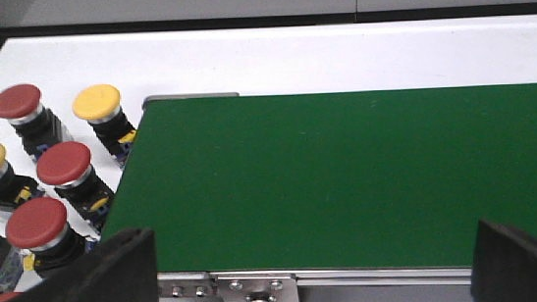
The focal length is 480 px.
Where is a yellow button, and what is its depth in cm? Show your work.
Position in the image: (96, 102)
Opposite edges: (73, 107), (119, 96)
Size in the image = sqrt((119 - 73)^2 + (107 - 96)^2) = 47 px
Actual size: about 3.6 cm
Depth = focal length * actual size / size in the image = 480 * 3.6 / 47 = 36.8 cm
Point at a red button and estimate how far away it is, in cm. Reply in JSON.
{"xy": [37, 222], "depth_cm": 31.5}
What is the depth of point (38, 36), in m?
0.575
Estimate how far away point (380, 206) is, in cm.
31.1
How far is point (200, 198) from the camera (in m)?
0.326
